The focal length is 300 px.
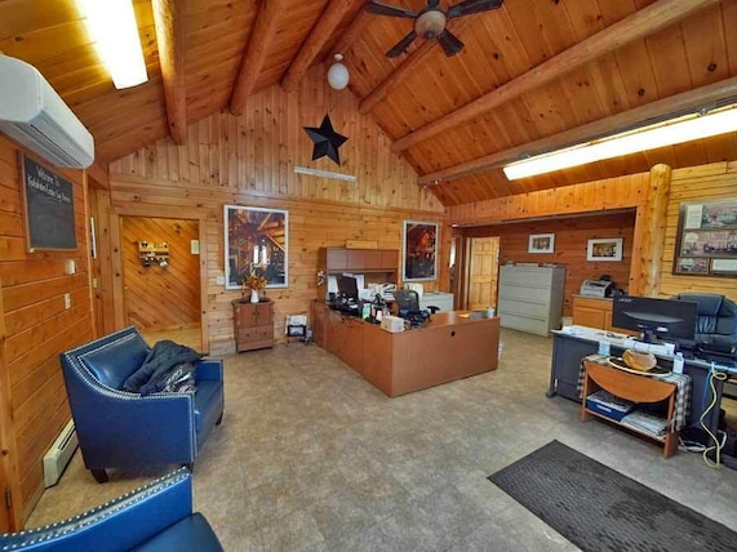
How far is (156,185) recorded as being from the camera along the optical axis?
13.0ft

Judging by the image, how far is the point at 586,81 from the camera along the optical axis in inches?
137

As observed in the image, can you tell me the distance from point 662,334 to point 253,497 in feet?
11.3

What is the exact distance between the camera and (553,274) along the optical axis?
19.4 ft

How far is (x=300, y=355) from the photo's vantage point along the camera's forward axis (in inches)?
175

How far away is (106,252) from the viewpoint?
3726 mm

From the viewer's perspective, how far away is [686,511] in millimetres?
1898

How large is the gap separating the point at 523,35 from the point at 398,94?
2049 millimetres

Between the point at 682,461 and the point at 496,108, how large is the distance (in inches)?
165

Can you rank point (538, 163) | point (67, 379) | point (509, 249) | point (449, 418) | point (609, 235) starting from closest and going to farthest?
point (67, 379) → point (449, 418) → point (538, 163) → point (609, 235) → point (509, 249)

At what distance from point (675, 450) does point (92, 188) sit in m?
6.46

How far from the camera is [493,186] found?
5.70 m

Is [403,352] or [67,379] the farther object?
[403,352]

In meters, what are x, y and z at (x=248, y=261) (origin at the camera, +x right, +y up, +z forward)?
(-1.93, 0.23, 4.63)

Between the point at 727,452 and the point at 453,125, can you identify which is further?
the point at 453,125

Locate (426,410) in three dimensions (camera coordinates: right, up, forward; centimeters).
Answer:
(55, -132, 294)

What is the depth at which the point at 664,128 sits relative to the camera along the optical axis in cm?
343

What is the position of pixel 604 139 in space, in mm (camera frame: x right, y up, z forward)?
(2878, 1671, 3840)

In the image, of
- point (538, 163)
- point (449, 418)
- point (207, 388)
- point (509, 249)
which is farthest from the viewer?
point (509, 249)

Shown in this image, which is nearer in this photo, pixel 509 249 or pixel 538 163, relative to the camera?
pixel 538 163

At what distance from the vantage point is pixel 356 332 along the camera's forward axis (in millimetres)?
3770

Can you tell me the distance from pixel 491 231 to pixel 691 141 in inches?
154

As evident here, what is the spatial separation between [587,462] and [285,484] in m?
2.19
